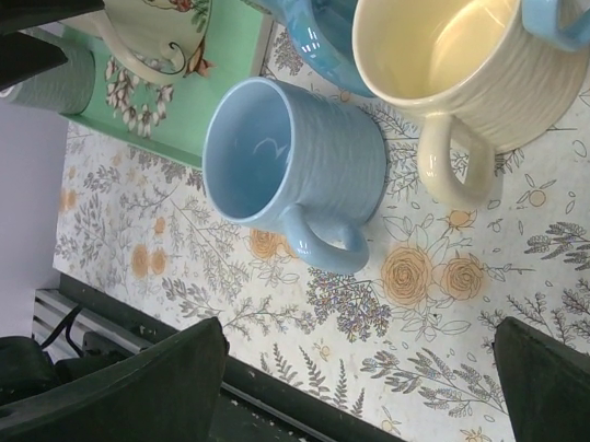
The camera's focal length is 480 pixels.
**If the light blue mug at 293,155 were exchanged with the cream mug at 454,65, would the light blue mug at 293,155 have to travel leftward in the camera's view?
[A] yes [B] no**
[B]

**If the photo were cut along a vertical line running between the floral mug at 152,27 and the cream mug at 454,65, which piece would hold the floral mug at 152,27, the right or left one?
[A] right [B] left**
[B]

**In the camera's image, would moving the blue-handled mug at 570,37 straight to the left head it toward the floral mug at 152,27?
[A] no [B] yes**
[B]

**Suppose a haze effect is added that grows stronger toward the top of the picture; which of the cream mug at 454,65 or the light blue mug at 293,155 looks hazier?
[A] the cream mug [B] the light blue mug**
[A]

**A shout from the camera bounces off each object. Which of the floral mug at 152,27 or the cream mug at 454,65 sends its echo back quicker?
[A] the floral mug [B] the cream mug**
[B]

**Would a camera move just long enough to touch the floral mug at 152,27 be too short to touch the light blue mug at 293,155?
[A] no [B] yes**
[A]

